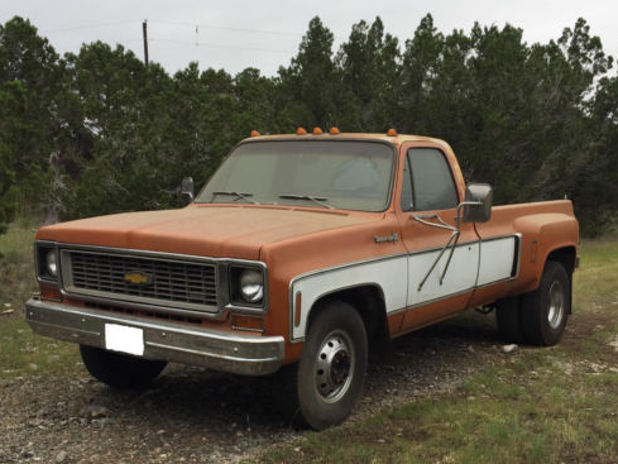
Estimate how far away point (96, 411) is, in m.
4.88
